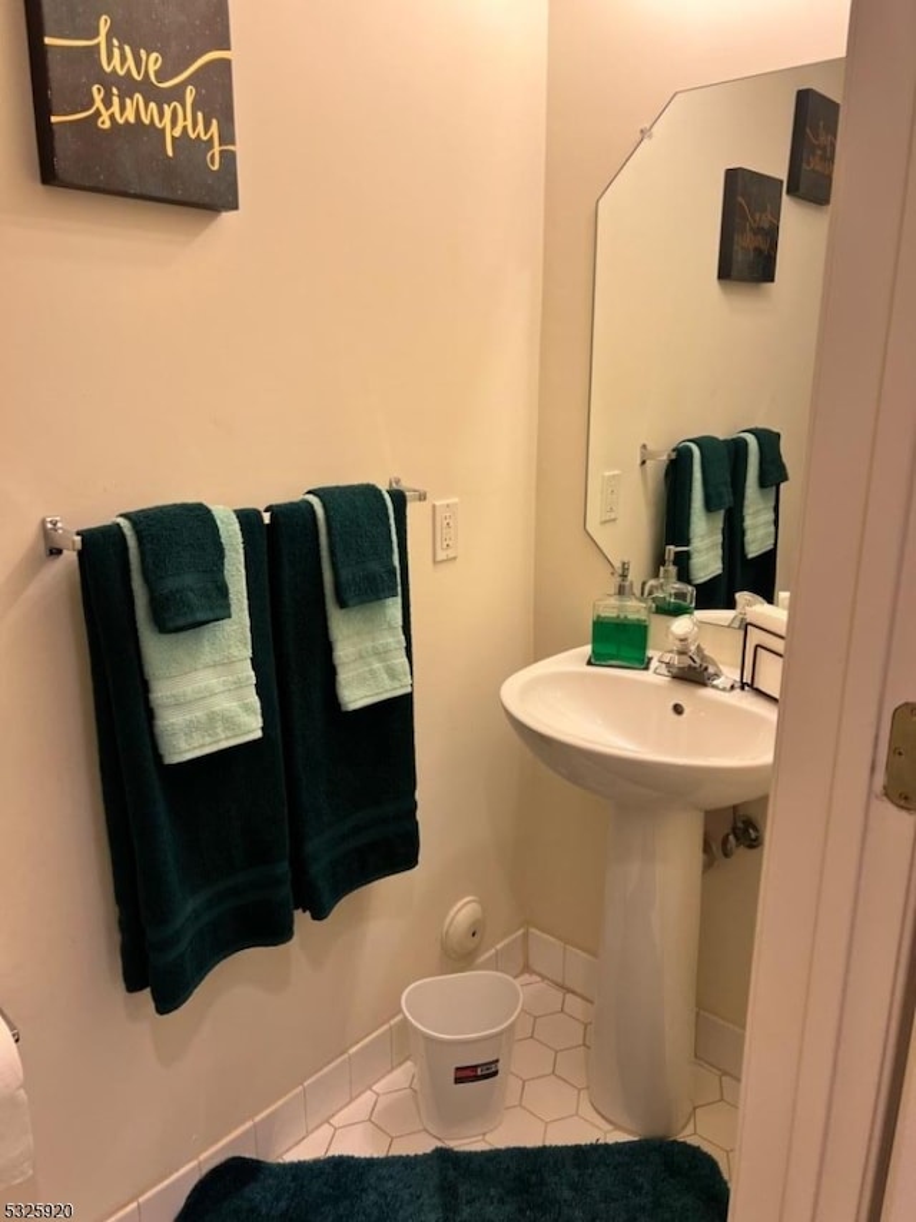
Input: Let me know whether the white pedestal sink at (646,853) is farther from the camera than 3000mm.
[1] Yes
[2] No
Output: [2]
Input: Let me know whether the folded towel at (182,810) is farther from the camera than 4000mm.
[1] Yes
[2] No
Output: [2]
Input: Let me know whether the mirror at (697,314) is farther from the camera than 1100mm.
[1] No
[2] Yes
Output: [2]
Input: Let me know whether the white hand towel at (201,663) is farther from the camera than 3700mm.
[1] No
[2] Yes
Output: [1]
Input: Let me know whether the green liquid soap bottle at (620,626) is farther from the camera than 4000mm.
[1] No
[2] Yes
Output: [1]
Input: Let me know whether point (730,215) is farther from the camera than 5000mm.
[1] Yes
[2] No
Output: [2]
